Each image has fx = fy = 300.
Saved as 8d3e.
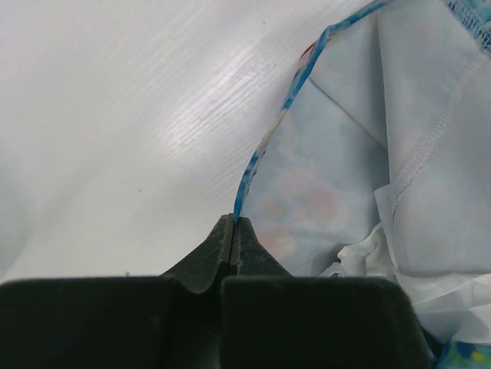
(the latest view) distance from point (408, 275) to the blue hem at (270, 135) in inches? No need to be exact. 5
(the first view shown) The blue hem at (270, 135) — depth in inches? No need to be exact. 8
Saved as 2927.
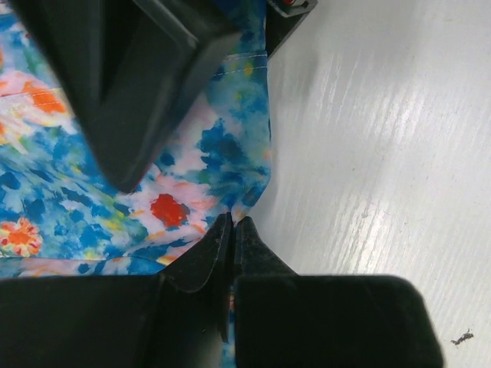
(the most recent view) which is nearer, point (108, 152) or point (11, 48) point (108, 152)
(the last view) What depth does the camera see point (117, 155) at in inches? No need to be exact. 4
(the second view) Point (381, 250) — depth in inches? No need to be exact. 7
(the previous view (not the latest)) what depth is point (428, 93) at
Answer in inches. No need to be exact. 7
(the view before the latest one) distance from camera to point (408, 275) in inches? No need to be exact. 8
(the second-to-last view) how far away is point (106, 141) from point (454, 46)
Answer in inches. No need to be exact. 10
